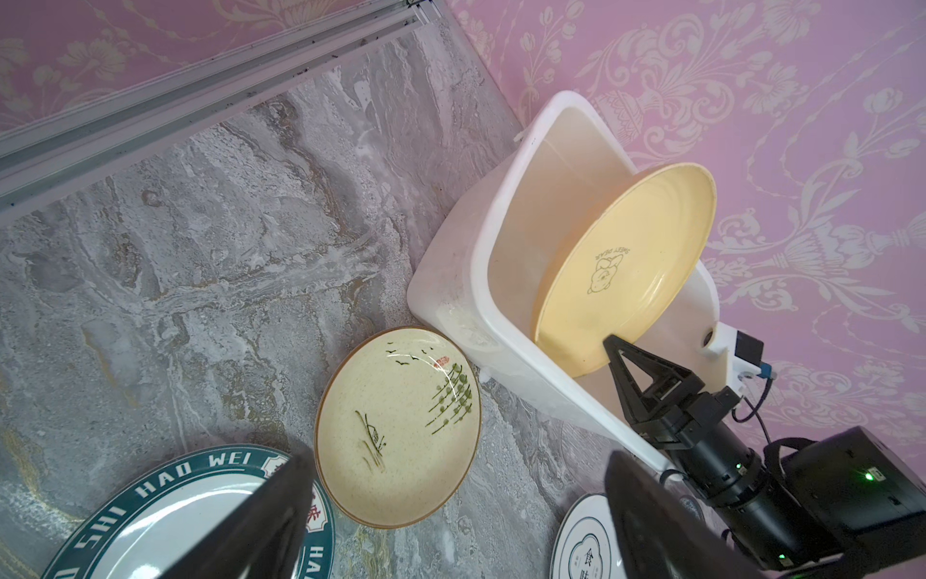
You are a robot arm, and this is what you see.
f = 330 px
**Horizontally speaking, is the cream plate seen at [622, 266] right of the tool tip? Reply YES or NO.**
YES

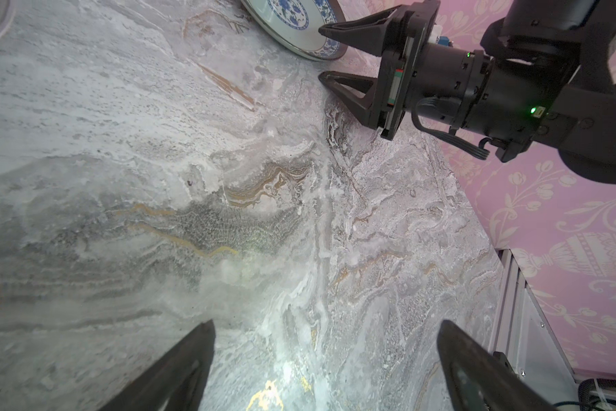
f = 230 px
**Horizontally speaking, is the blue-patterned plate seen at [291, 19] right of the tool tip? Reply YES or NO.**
NO

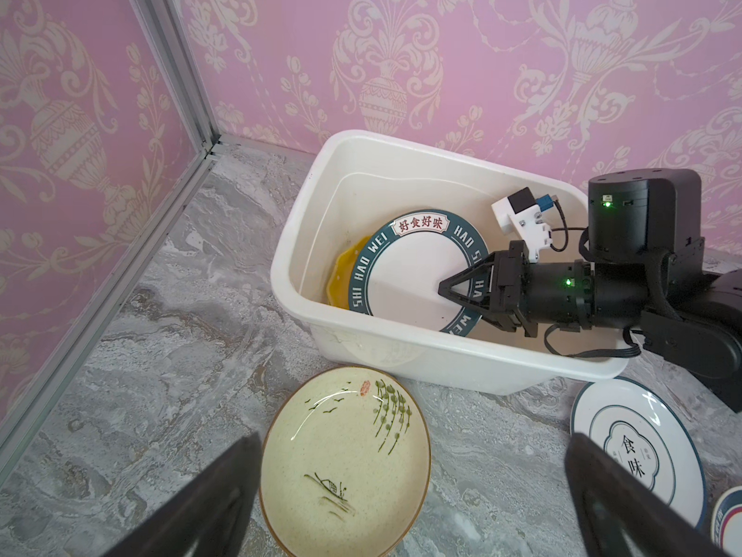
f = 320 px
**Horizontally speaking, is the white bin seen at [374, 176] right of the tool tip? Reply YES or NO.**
NO

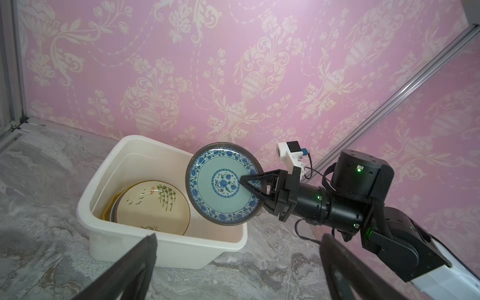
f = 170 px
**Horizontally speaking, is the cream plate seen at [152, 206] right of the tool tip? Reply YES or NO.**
NO

